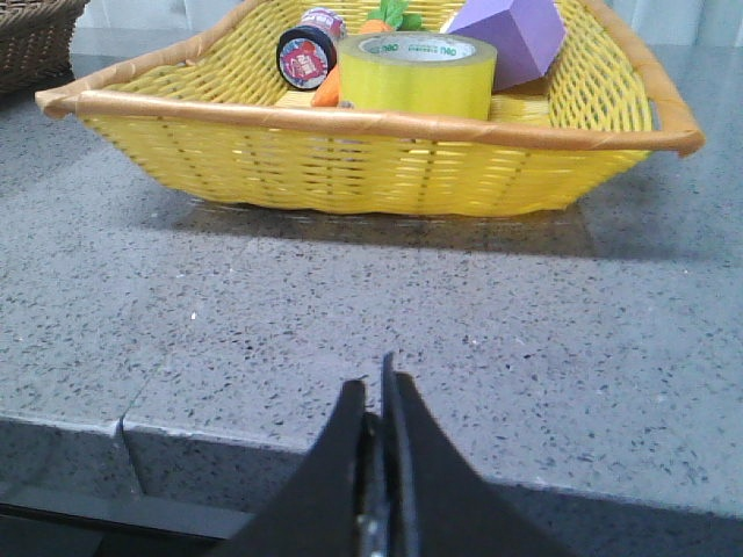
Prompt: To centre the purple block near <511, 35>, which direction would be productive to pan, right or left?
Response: right

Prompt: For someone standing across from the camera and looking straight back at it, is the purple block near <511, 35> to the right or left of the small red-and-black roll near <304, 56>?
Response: left

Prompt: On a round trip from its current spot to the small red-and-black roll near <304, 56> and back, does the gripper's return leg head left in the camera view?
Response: no

